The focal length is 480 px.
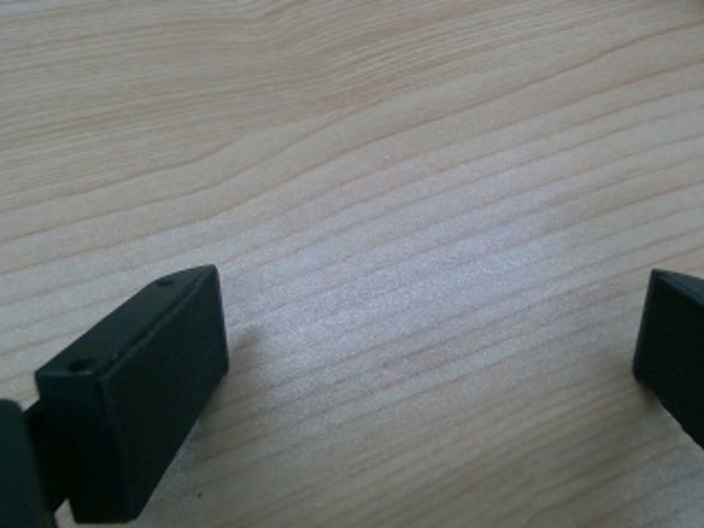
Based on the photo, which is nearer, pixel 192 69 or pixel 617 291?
pixel 617 291

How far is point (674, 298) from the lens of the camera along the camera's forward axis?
0.073m

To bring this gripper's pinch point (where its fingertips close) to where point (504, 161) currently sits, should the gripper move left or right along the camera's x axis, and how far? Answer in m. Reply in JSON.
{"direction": "right", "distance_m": 0.024}

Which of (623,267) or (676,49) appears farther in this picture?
(676,49)

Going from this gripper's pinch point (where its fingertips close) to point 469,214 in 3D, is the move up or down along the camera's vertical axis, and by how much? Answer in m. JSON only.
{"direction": "up", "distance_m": 0.020}

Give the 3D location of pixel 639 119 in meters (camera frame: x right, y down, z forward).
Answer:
(0.082, -0.041, 0.130)

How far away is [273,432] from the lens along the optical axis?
3.96 inches

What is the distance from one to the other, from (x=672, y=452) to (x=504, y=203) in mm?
66

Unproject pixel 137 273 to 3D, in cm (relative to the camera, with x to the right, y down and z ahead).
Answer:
(-5.1, 0.2, 11.8)

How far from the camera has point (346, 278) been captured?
0.114 metres

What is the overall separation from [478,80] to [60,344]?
5.07 inches

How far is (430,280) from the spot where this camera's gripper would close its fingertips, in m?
0.004

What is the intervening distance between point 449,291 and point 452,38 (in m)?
0.085

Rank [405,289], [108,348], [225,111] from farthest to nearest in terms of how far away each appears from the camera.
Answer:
[225,111], [405,289], [108,348]

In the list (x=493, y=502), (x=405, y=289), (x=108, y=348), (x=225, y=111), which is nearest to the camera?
(x=108, y=348)

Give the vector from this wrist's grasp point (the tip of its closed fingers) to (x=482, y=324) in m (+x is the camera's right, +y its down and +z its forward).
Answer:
(0.013, 0.006, -0.005)

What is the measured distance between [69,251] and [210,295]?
5.7 centimetres

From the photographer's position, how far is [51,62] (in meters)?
0.149

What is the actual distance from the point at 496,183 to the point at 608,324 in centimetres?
4.4

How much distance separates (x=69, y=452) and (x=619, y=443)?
9.8 centimetres

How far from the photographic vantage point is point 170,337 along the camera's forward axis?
74mm

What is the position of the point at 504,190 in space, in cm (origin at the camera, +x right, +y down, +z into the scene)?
(4.0, -1.9, 12.2)

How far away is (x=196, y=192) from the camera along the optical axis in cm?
12.7

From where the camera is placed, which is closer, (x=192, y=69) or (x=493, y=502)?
(x=493, y=502)

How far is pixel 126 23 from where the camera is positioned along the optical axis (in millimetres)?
156

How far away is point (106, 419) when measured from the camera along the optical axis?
2.40 inches

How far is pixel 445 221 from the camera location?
0.119 metres
